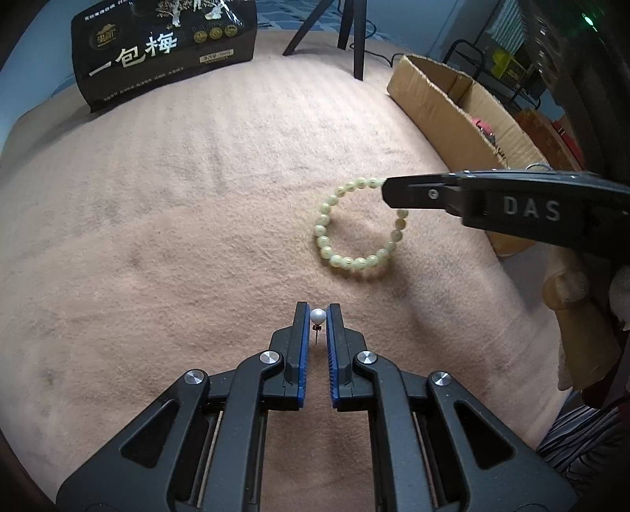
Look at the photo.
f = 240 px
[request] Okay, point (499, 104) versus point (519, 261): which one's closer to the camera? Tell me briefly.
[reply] Of point (499, 104) and point (519, 261), nearest the camera position is point (519, 261).
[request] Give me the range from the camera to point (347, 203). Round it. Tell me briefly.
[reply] Along the camera's viewing axis, point (347, 203) is 17 centimeters out.
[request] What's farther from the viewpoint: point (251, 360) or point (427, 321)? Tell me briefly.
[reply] Between point (427, 321) and point (251, 360), the one that lies farther from the camera is point (427, 321).
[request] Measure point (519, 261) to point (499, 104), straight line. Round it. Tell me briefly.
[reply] Going straight from point (519, 261) to point (499, 104) covers 25 centimeters.
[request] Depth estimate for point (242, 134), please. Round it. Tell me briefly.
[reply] From the lens, point (242, 134) is about 19 centimeters away.
